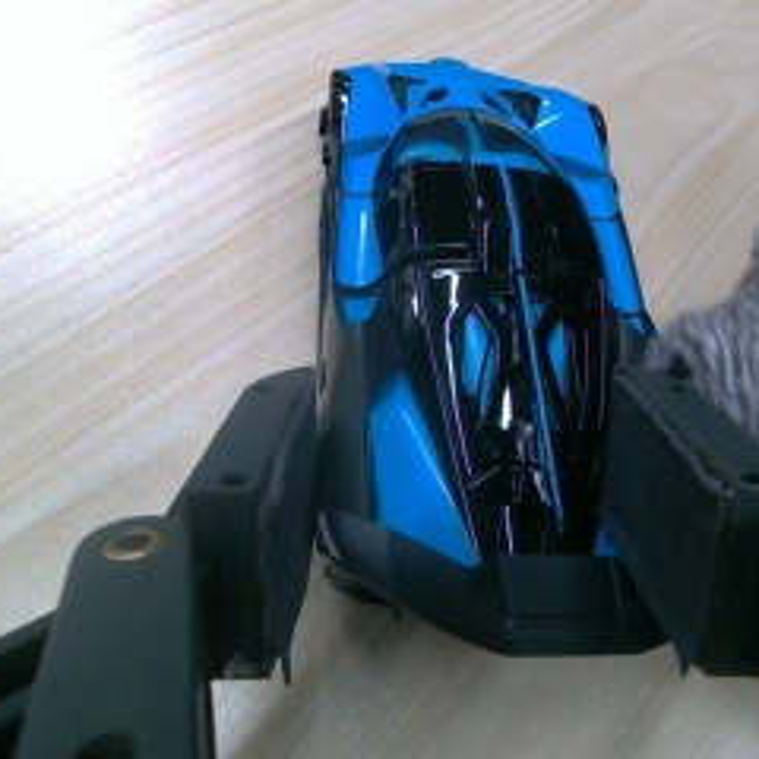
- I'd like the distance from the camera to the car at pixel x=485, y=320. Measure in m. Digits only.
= 0.100
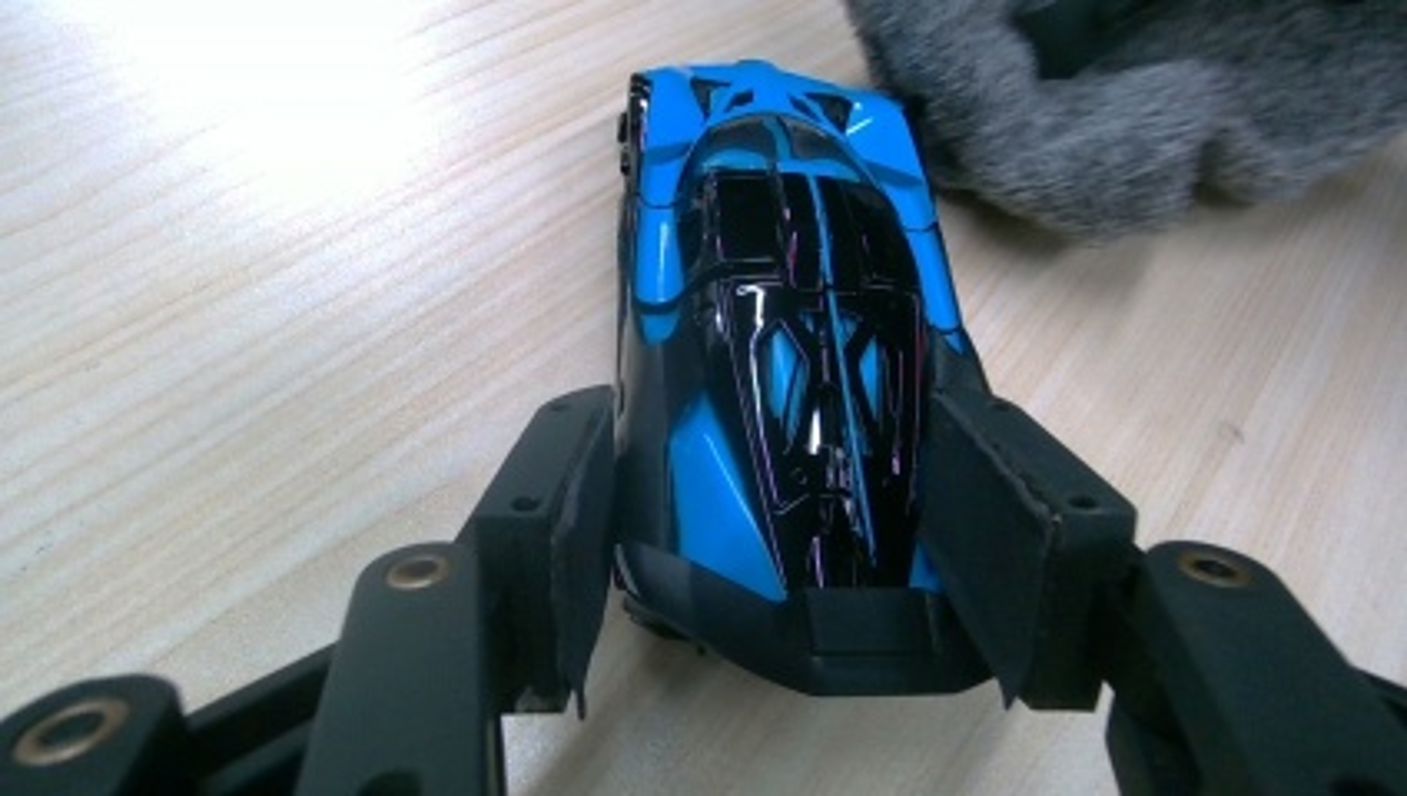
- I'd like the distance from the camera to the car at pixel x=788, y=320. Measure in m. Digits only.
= 0.100
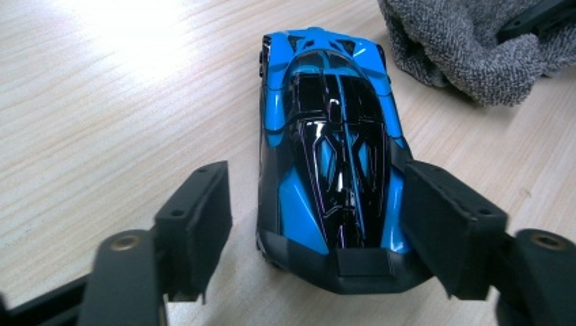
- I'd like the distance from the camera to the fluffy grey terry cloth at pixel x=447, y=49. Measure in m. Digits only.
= 0.163
